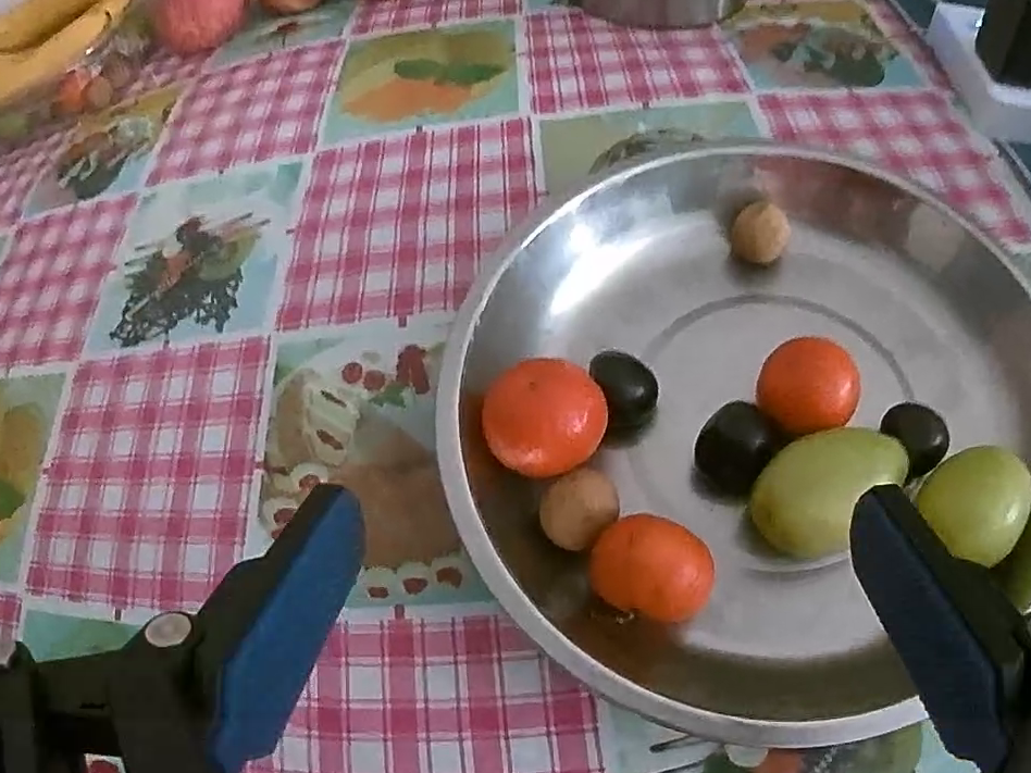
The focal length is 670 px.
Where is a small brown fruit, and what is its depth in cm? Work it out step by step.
Position in the image: (579, 502)
Edges: (549, 538), (606, 476)
Span in the image = √((606 - 549)² + (538 - 476)²) = 84 px
Physical span ≈ 2.7 cm
Distance = focal length × physical span / span in the image = 670 × 2.7 / 84 = 21.5 cm
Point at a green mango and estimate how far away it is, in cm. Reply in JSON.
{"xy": [808, 493], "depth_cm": 18.7}
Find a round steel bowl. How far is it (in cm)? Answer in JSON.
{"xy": [790, 659], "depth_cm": 18.6}
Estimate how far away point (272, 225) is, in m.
0.31
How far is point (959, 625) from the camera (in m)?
0.07
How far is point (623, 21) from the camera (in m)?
0.41
